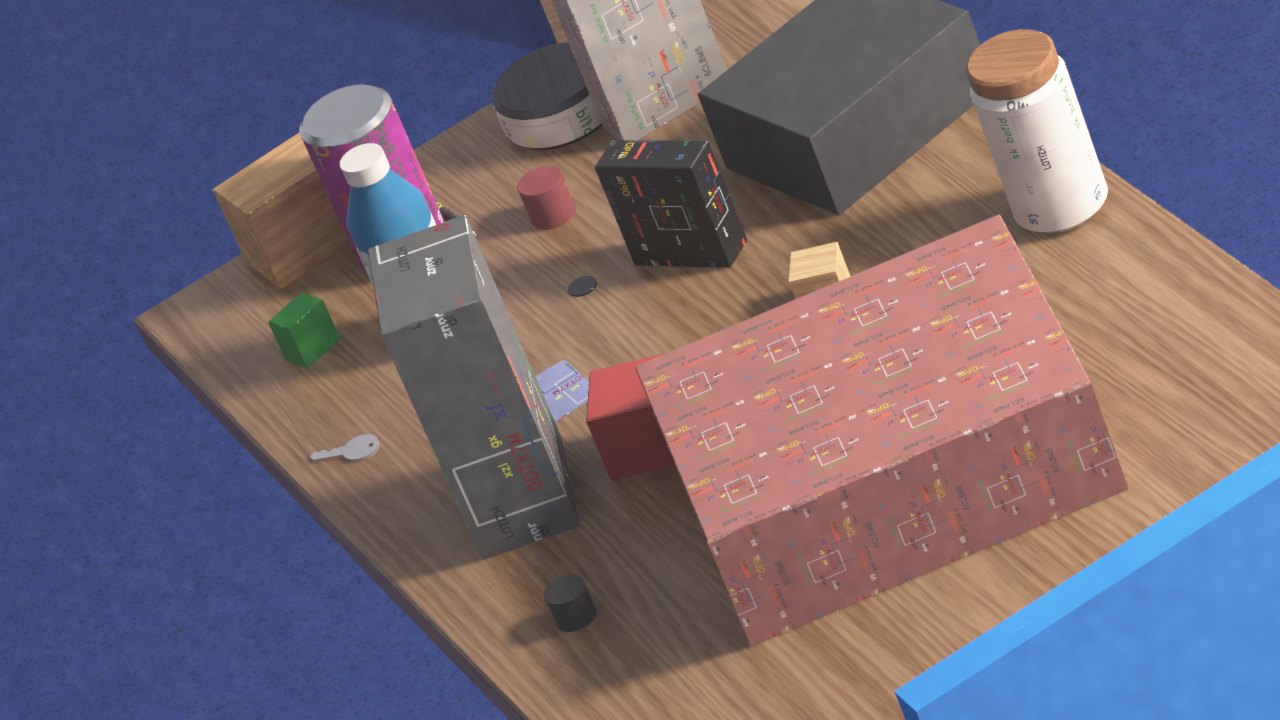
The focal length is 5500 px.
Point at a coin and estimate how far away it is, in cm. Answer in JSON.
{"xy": [582, 286], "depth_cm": 368.4}
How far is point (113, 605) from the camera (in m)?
5.088
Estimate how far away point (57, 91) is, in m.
5.837
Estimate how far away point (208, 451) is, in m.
5.231
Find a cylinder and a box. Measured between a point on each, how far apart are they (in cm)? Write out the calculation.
Cylinder: pixel (546, 197), depth ≈ 373.7 cm
Box: pixel (881, 428), depth ≈ 331.5 cm
Offset across the image ≈ 25.8 cm
Depth offset = 373.7 - 331.5 = 42.2 cm
Straight-line distance = √(offset across the image² + depth offset²) = √(25.8² + 42.2²) = 49.5 cm
